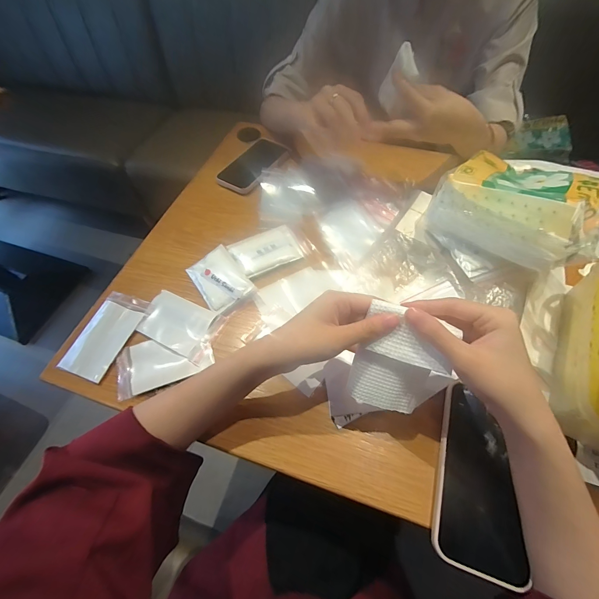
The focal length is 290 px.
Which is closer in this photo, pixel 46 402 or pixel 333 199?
pixel 333 199

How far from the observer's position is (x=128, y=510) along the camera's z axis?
24.2cm

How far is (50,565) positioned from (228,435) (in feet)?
0.514

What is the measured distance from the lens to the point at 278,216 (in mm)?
476

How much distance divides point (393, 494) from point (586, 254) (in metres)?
0.309

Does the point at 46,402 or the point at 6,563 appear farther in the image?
the point at 46,402

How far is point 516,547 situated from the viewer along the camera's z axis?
10.28 inches

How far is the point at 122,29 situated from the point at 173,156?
0.510 metres

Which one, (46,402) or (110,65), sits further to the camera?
(110,65)

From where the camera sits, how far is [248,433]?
32.4 cm

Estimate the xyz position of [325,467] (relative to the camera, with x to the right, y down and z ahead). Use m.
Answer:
(0.027, 0.173, 0.302)

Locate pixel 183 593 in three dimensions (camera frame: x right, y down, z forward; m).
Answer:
(-0.166, 0.419, 0.421)

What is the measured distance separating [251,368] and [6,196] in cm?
245.7

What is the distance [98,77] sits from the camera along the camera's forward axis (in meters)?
1.350

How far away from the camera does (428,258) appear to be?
0.398 meters

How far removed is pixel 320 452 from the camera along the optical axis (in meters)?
0.310

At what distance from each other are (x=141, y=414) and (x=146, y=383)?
0.074m

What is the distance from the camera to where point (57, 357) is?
0.371 meters

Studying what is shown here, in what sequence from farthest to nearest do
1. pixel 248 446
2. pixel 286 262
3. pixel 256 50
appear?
pixel 256 50
pixel 286 262
pixel 248 446

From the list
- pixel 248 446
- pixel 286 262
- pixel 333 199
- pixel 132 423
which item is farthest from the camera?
pixel 333 199

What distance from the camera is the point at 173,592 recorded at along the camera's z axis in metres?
0.431

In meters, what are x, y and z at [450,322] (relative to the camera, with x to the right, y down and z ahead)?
(0.141, 0.021, 0.276)

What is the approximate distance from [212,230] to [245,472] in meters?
0.823
